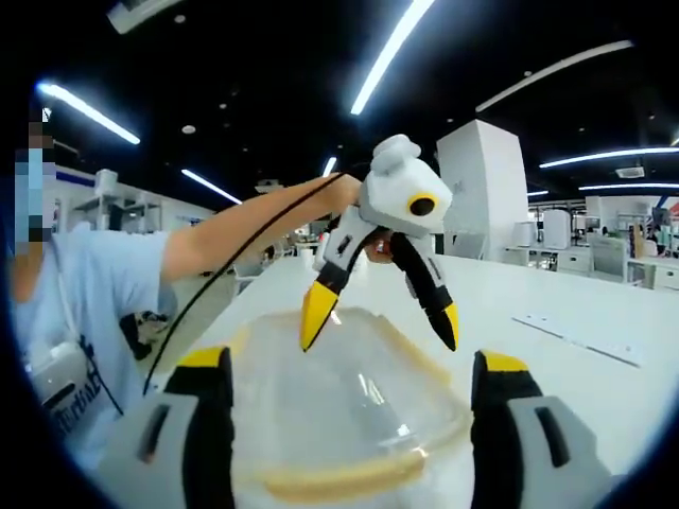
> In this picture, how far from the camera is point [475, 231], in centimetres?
279.2 centimetres.
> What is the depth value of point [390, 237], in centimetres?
24.4 centimetres.
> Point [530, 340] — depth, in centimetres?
24.8 centimetres.
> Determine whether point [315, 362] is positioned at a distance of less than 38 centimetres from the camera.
Yes.
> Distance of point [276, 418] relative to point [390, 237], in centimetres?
22.5 centimetres.
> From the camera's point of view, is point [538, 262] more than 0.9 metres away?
Yes.
